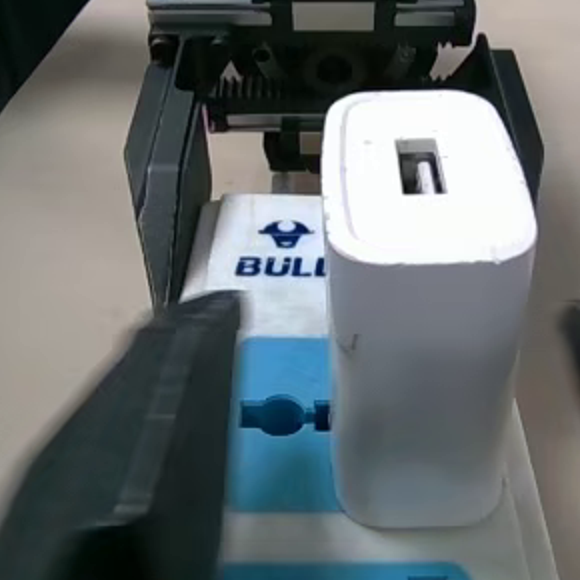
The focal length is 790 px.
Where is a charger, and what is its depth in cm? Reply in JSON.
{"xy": [427, 301], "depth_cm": 8.8}
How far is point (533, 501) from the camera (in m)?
0.113
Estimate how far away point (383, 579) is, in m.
0.102
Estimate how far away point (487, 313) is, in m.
0.089
